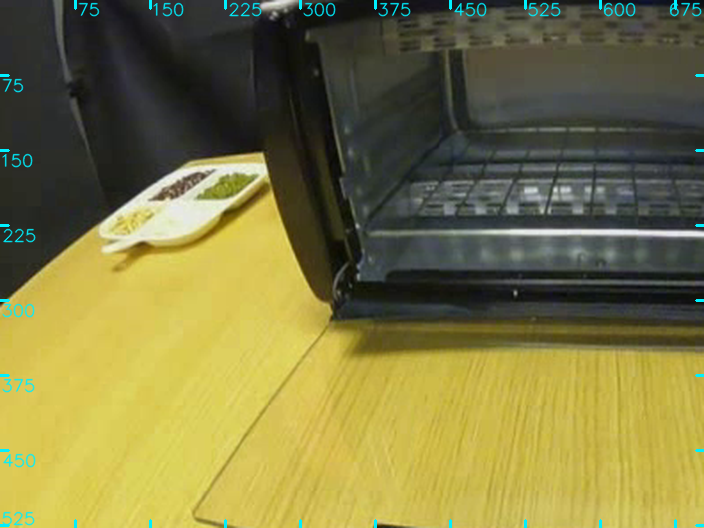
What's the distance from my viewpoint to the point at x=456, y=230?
29 centimeters
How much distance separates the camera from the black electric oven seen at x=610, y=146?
37 centimeters
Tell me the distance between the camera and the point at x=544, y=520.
18 centimeters
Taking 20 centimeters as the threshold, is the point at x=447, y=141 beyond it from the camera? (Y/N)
Y
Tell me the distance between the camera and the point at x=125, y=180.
86 centimeters
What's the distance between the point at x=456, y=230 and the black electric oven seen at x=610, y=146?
17 centimeters
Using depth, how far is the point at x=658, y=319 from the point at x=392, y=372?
13 centimeters
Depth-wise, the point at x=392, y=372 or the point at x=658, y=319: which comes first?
the point at x=658, y=319
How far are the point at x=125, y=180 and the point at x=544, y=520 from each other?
85 centimeters
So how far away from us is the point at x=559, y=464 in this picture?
20 centimeters
